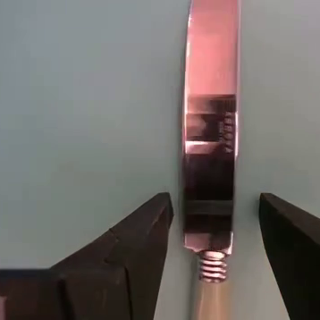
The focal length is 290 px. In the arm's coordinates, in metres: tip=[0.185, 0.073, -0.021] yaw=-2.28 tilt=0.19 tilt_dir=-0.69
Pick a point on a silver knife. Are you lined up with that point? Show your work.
Silver knife: pixel (210, 116)
Spot straight below the gripper: (220, 208)
Error right in the picture ≈ -0.004 m
Error up in the picture ≈ 0.034 m
Picture right, in the arm's axes = (cos(yaw), sin(yaw)) = (cos(-2.28), sin(-2.28)) = (-0.651, -0.759)
Picture up, in the arm's axes = (-sin(yaw), cos(yaw)) = (0.759, -0.651)
Move = error right × picture right + error up × picture up = -0.004 × (-0.651, -0.759) + 0.034 × (0.759, -0.651) = (0.028, -0.019) m
Goal = tip + move = (0.185, 0.073) + (0.028, -0.019) = (0.213, 0.054) m
Length of the move = √(0.028² + (-0.019)²) = 0.034 m
Lined up (within 0.02 m)? 0.034 ≥ 0.02, so no
